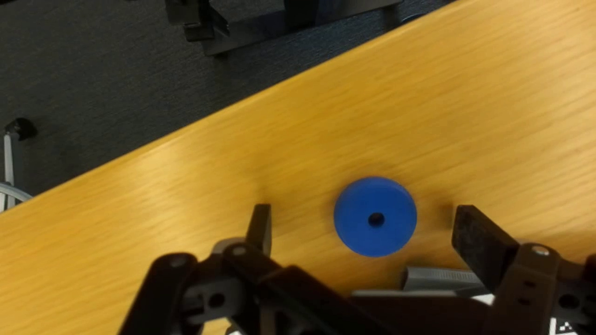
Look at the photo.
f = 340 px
**Question:** depth from camera for the blue disc
Report lengths in inches. Roughly is fine. Answer in JSON.
**Answer:** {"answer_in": 6}

